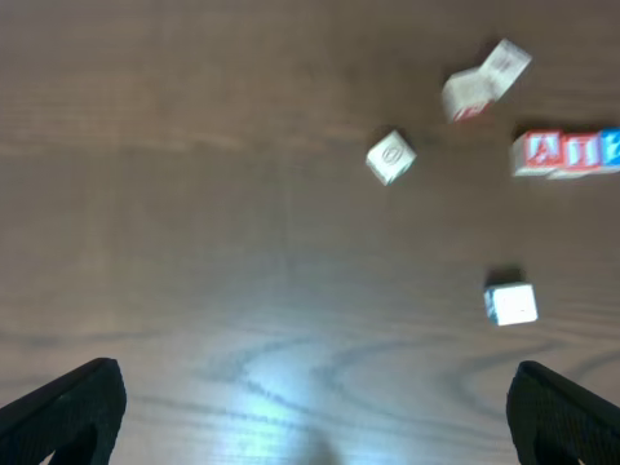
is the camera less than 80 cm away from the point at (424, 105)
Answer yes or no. Yes.
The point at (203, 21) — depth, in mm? 429 mm.
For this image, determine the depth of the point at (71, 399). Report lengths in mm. 77 mm.
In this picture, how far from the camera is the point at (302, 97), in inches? 16.2 in.
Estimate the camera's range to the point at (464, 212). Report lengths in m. 0.385 m.
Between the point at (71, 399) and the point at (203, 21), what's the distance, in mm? 436 mm.
